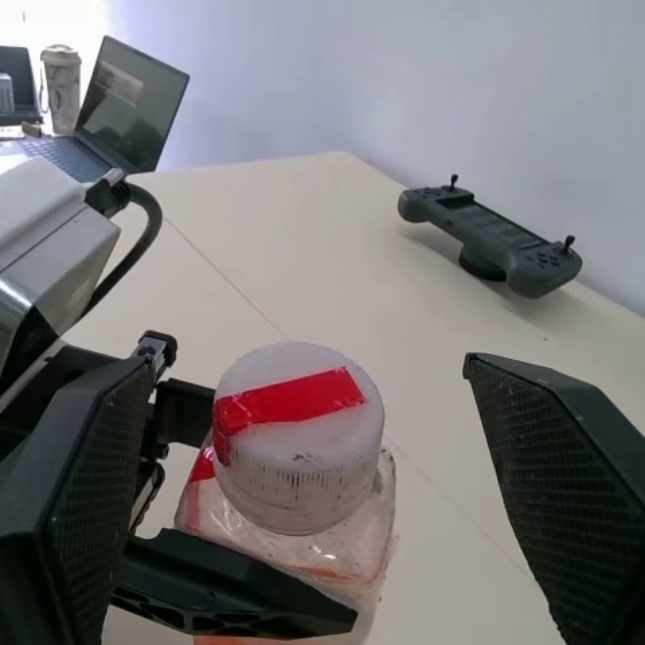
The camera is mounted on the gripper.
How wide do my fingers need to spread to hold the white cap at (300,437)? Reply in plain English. That'd be about 0.035 meters.
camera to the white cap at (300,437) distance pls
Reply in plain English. 0.106 meters, roughly.
